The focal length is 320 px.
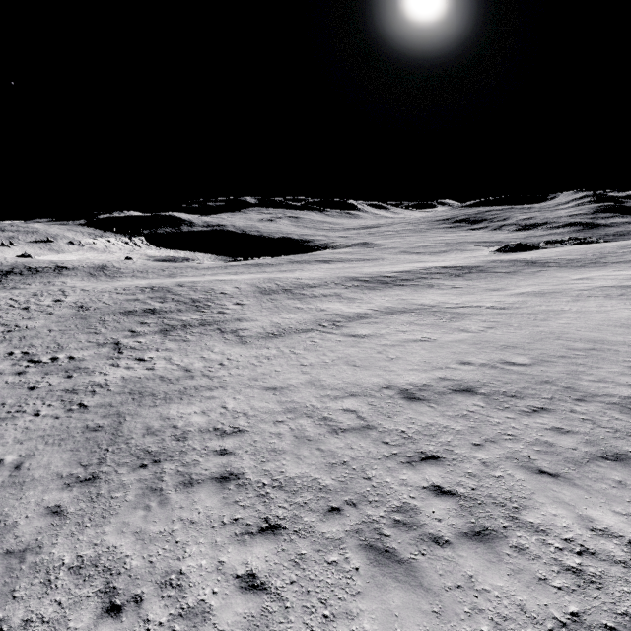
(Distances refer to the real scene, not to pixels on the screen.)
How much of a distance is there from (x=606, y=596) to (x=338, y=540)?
406cm

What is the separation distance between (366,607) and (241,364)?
505 inches

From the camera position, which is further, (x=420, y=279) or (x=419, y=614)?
(x=420, y=279)

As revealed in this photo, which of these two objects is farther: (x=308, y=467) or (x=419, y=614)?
(x=308, y=467)

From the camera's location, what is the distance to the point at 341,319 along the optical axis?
2381 centimetres

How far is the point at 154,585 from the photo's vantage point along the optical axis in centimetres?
561

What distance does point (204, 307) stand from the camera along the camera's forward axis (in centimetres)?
3036

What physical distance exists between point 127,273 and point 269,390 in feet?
244

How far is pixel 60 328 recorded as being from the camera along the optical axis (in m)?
25.3

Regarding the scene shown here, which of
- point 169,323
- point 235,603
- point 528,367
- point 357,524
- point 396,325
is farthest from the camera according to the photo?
point 169,323

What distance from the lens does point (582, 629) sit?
427 centimetres

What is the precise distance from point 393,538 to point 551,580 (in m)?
2.42

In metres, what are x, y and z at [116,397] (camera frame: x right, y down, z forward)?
(-8.91, 3.69, 14.16)

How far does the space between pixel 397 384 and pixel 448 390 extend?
1823mm

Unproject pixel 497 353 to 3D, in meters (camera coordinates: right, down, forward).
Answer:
(8.02, 1.67, 13.91)

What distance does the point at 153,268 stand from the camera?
7981 cm

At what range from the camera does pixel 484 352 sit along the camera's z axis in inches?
559

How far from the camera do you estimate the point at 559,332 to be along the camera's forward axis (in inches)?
613

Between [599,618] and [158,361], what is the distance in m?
19.0

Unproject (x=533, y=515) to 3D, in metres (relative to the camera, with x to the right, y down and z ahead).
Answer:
(4.16, 3.80, 6.01)

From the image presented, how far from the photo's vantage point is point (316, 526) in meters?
6.35

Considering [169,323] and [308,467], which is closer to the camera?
[308,467]

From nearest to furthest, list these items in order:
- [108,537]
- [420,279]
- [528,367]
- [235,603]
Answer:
[235,603]
[108,537]
[528,367]
[420,279]
